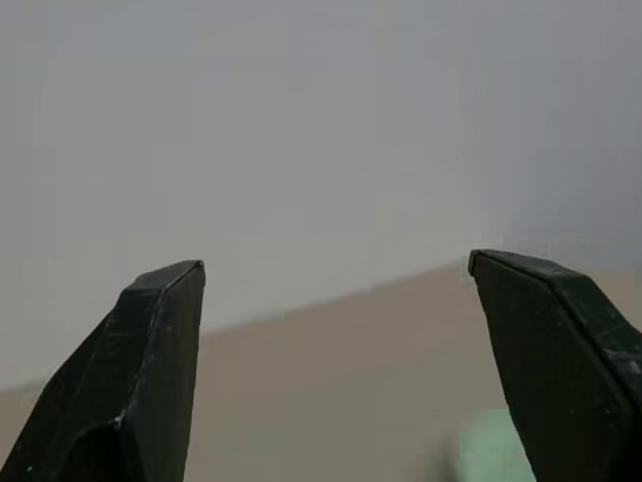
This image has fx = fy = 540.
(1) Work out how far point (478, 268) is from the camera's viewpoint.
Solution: 10.6 cm.
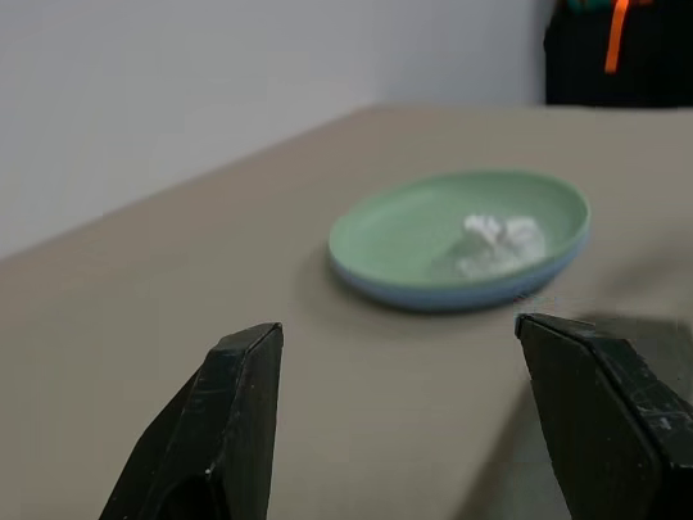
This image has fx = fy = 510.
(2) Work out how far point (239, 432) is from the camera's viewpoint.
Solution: 6.7 cm.
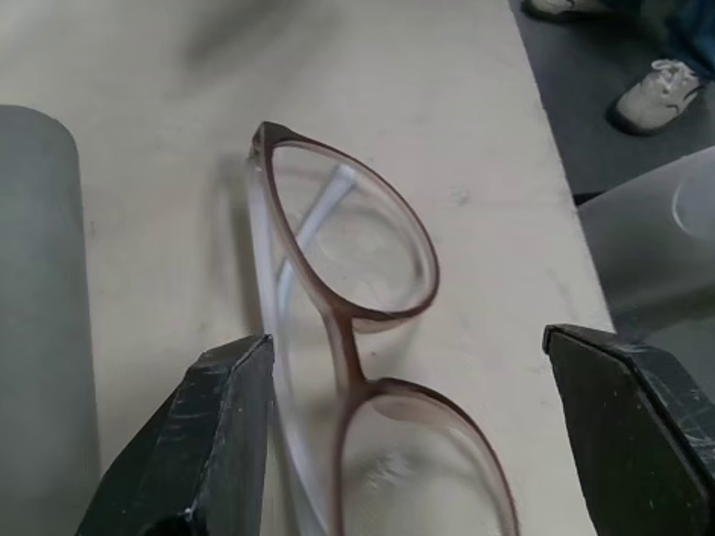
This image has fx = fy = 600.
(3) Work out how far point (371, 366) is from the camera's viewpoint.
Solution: 14.8 cm.
